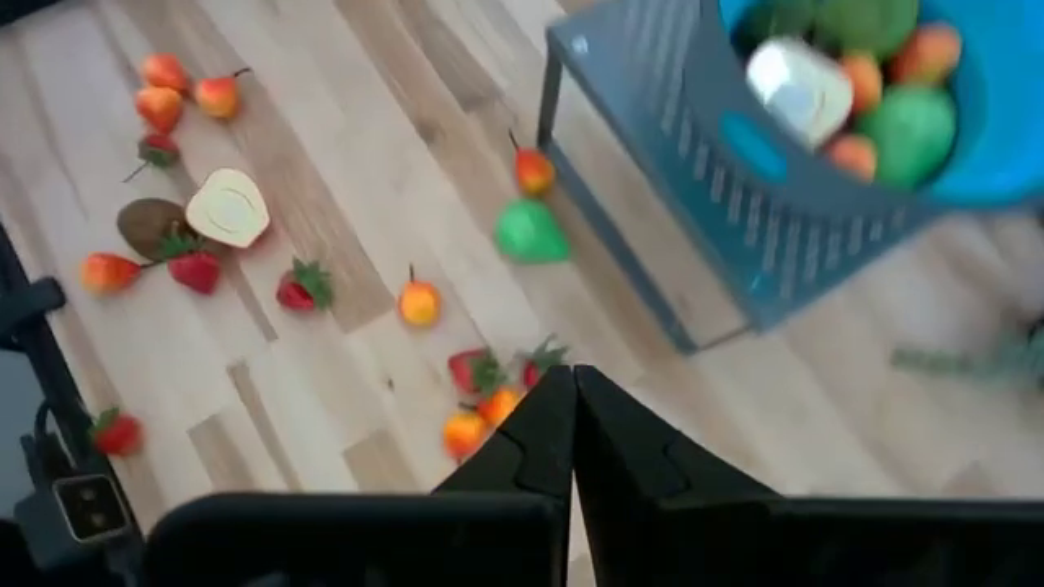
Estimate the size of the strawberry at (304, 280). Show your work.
Actual span ≈ 3.5 cm
Edge pixels: (304, 263), (304, 310)
Span in the image = 310 - 263 = 47 px
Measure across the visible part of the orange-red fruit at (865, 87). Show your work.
Actual span ≈ 2.9 cm
Edge pixels: (857, 54), (870, 108)
Span in the image = sqrt((870 - 857)^2 + (108 - 54)^2) = 56 px
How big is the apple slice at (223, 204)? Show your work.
Actual span ≈ 5.4 cm
Edge pixels: (201, 187), (260, 234)
Span in the image = sqrt((260 - 201)^2 + (234 - 187)^2) = 75 px
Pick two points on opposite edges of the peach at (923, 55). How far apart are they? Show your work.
Actual span ≈ 2.7 cm
Edge pixels: (907, 43), (947, 74)
Span in the image = sqrt((947 - 907)^2 + (74 - 43)^2) = 51 px
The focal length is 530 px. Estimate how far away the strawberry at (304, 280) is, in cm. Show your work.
Depth = focal length * actual span / span in the image = 530 * 3.5 / 47 = 39.5 cm
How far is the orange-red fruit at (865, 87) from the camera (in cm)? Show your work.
Depth = focal length * actual span / span in the image = 530 * 2.9 / 56 = 27.4 cm
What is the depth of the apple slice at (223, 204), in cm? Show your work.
Depth = focal length * actual span / span in the image = 530 * 5.4 / 75 = 38.2 cm
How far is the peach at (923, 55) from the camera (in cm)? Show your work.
Depth = focal length * actual span / span in the image = 530 * 2.7 / 51 = 28.1 cm
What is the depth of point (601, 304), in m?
0.417
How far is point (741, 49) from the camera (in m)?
0.308
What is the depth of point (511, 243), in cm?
41.3
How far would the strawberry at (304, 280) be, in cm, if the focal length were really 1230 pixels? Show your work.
Depth = focal length * actual span / span in the image = 1230 * 3.5 / 47 = 91.6 cm
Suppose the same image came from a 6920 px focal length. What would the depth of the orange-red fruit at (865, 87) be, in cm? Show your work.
Depth = focal length * actual span / span in the image = 6920 * 2.9 / 56 = 358.4 cm
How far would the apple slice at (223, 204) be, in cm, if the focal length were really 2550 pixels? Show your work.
Depth = focal length * actual span / span in the image = 2550 * 5.4 / 75 = 183.6 cm
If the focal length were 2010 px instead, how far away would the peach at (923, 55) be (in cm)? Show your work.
Depth = focal length * actual span / span in the image = 2010 * 2.7 / 51 = 106.4 cm
